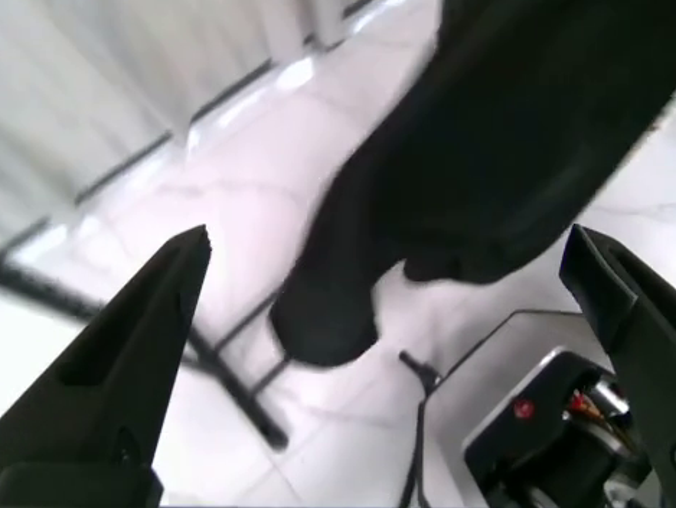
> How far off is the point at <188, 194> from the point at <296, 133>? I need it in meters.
0.35
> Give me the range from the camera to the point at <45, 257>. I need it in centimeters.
128
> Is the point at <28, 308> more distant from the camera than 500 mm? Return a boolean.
True
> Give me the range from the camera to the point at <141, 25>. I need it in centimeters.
114
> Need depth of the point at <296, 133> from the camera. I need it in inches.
53
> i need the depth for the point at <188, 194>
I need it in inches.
52
